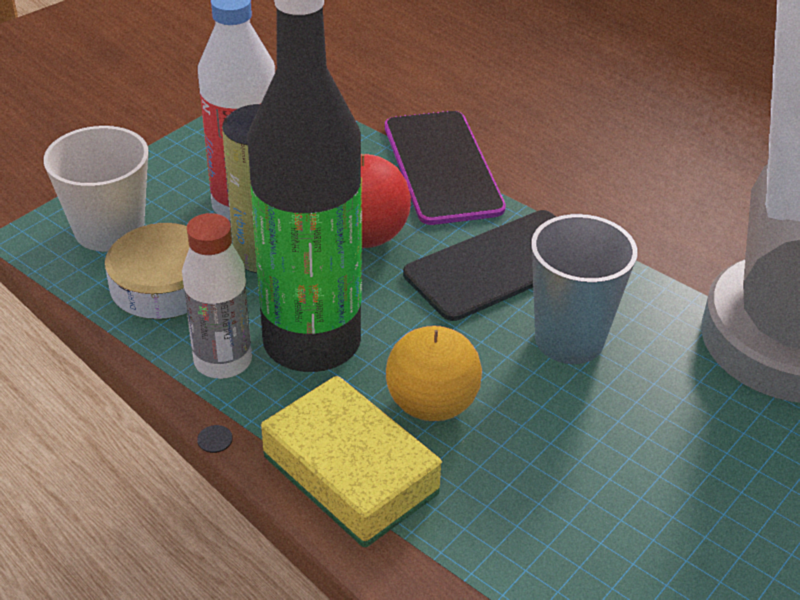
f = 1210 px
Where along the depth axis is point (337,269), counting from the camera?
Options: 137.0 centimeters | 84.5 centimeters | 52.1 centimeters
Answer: 84.5 centimeters
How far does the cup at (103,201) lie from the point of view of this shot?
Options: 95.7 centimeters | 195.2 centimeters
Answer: 95.7 centimeters
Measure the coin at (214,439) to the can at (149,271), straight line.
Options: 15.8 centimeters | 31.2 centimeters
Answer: 15.8 centimeters
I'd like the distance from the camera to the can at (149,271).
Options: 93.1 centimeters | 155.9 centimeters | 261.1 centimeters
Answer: 93.1 centimeters
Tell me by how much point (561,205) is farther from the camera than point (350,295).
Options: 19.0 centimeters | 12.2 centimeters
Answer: 19.0 centimeters
